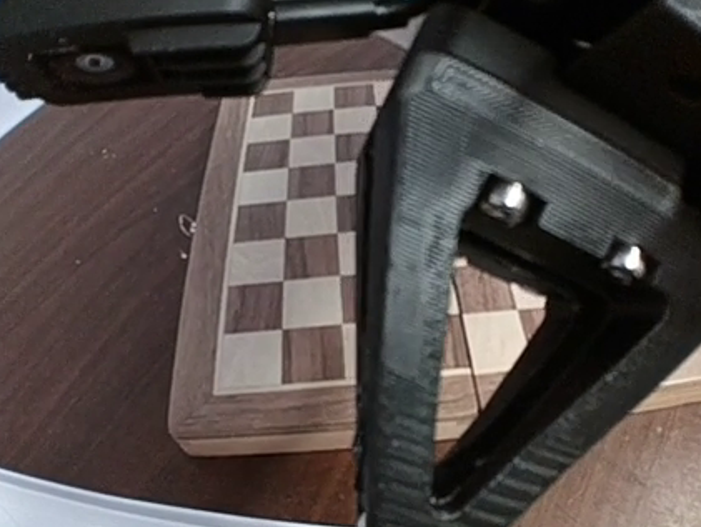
Looking at this photo, what's the depth of pixel (87, 422) in m? Answer in a sentence.
Answer: Pixel (87, 422) lies at roughly 0.273 m from the camera.
I'd like the distance from the camera to pixel (10, 484). (Unit: m) Answer in a sentence.
Answer: Pixel (10, 484) has a depth from the camera of 0.211 m.
Which is at less depth: pixel (447, 524) or pixel (518, 307)? Answer in a sentence.
Answer: Between pixel (518, 307) and pixel (447, 524), the nearer to the camera turns out to be pixel (447, 524).
